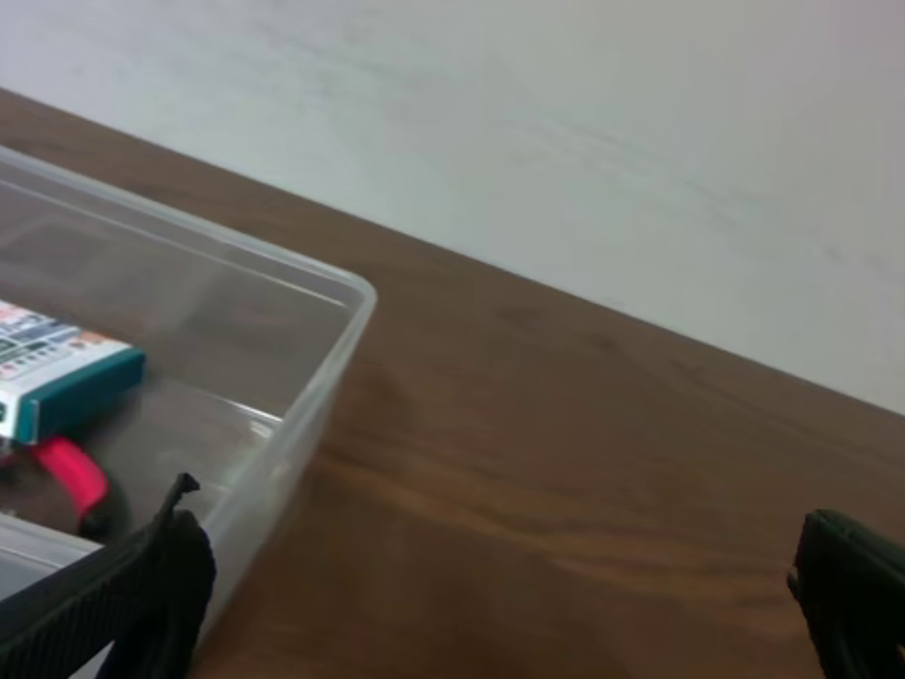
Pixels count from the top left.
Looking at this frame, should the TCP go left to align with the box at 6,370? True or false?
True.
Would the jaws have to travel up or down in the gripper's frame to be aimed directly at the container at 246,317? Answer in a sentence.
In the gripper frame, the vertical direction toward the container at 246,317 is down.
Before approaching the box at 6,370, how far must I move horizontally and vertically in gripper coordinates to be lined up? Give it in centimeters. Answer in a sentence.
In gripper coordinates, pointing the fingers straight at the box at 6,370 calls for a shift of 21.1 cm left and 4.9 cm down.
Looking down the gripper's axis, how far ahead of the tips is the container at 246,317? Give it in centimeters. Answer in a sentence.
Counting only the direction the gripper points, the container at 246,317 is ahead of the jaw tips by 21.9 cm.
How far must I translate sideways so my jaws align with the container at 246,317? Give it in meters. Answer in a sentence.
The TCP must translate sideways to align with the container at 246,317, by 0.132 m left.
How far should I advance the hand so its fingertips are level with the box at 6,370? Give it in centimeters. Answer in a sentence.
For the fingertips to be even with the box at 6,370, the arm must advance 15.6 cm.
